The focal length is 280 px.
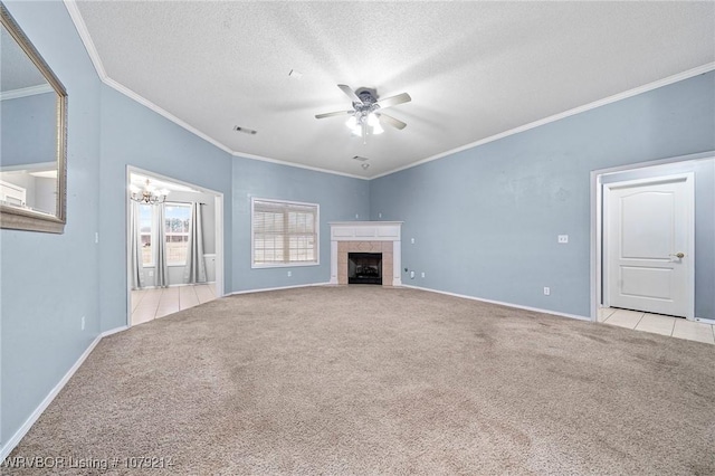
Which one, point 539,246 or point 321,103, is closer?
point 321,103

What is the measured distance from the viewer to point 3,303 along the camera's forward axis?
1.38m

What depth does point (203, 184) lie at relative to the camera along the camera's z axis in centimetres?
475

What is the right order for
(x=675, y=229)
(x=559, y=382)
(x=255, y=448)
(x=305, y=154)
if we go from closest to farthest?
(x=255, y=448), (x=559, y=382), (x=675, y=229), (x=305, y=154)

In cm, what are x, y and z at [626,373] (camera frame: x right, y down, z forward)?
(218, 110, 225)

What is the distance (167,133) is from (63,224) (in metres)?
2.41

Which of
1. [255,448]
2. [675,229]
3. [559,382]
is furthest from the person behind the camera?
[675,229]

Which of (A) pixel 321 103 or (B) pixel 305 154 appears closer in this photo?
(A) pixel 321 103

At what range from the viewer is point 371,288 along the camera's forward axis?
6367 millimetres

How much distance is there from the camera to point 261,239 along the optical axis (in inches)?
243

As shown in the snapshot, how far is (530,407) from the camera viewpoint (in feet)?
5.87

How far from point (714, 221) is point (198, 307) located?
24.6 feet

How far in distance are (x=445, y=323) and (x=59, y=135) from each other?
4088 mm

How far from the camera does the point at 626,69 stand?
2912 millimetres

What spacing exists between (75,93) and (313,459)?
10.8 ft

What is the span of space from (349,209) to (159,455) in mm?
6386

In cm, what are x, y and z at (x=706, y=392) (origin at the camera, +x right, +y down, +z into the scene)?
(247, 110, 197)

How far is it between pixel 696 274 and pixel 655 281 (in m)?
0.44

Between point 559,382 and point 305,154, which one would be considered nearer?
point 559,382

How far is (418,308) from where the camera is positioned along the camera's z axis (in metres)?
4.43

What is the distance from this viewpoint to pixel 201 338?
3117mm

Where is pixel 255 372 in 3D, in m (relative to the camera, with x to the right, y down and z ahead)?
(-0.83, 1.10, 2.27)

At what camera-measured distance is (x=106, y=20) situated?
2.27 m
